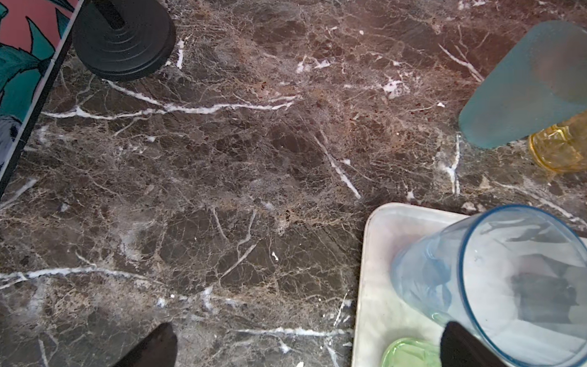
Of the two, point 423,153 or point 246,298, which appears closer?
point 246,298

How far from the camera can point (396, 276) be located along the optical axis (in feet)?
0.847

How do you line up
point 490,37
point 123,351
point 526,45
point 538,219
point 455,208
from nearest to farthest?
point 538,219
point 526,45
point 123,351
point 455,208
point 490,37

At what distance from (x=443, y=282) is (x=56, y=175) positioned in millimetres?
372

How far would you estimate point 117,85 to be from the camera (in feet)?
1.100

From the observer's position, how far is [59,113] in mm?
324

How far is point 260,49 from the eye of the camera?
1.156 feet

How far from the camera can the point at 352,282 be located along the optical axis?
0.282m

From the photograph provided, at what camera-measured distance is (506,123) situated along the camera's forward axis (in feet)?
0.871

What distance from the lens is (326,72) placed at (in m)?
0.346

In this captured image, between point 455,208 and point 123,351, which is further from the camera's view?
point 455,208

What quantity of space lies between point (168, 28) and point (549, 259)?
0.417 m

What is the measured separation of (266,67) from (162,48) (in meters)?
0.123

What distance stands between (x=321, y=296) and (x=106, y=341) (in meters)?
0.201

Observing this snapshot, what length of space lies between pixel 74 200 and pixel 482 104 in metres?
0.434

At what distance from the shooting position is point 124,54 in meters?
0.326

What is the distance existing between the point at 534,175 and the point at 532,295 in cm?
19.9

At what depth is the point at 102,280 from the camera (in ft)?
0.918

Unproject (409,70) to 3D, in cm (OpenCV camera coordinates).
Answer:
(15.0, -13.6, 35.0)

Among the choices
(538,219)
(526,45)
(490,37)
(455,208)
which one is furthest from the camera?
(490,37)

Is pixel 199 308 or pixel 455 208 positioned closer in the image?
pixel 199 308

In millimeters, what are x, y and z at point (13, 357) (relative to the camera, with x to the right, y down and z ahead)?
(-248, 145, 262)

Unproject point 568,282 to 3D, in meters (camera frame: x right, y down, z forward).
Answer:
(0.164, 0.055, 0.158)
